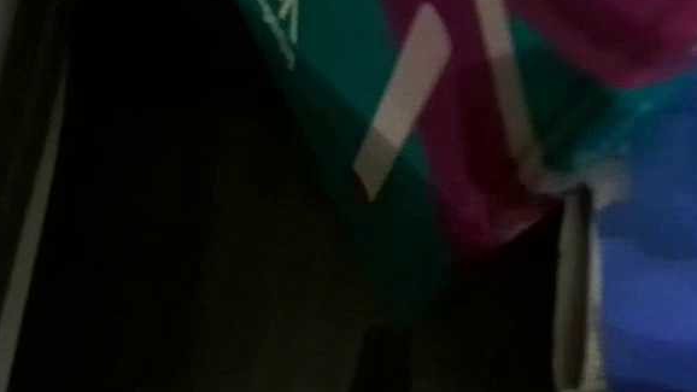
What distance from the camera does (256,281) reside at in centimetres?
32.8

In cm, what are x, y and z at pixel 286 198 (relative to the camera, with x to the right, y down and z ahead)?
(-2.2, 0.1, 33.4)

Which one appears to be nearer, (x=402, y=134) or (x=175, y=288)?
(x=402, y=134)

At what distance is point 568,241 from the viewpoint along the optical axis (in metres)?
0.18

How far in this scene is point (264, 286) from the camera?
32.6 cm

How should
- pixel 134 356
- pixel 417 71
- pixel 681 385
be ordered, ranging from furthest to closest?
pixel 134 356 → pixel 417 71 → pixel 681 385

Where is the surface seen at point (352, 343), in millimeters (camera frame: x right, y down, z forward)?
(2, 51, 305)

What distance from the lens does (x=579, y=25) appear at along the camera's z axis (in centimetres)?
14.2

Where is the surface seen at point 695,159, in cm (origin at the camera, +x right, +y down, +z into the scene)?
(7.0, -0.8, 17.1)

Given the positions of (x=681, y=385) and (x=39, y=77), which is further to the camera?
(x=39, y=77)

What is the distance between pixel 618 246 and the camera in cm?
17.3

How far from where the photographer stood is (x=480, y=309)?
28.8cm

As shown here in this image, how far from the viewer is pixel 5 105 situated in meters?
0.33

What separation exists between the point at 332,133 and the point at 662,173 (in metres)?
0.11

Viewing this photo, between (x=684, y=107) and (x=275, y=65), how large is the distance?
0.14m

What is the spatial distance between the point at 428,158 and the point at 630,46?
0.08 m

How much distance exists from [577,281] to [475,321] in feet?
0.36

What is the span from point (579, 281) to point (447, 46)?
55 mm

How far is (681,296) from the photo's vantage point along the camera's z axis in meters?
0.17

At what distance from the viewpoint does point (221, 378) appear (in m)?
0.32

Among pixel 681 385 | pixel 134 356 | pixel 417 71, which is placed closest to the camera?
pixel 681 385

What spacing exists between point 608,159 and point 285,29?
114mm

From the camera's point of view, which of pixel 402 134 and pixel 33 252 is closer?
pixel 402 134
